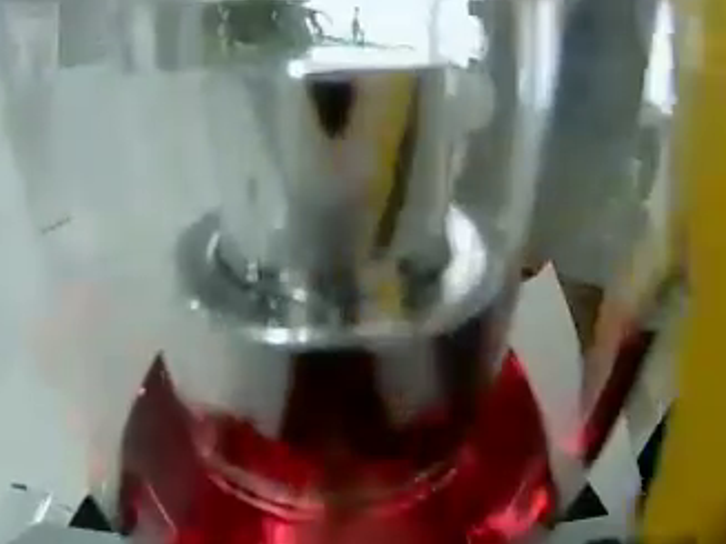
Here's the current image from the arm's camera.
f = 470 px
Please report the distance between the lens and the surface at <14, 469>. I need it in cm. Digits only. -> 13.6
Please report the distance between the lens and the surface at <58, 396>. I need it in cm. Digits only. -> 17.6
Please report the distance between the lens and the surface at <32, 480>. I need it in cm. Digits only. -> 13.6
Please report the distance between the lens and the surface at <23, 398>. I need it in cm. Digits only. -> 16.7
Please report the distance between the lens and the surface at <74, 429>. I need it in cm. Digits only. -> 16.4
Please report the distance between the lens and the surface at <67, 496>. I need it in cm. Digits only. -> 13.7
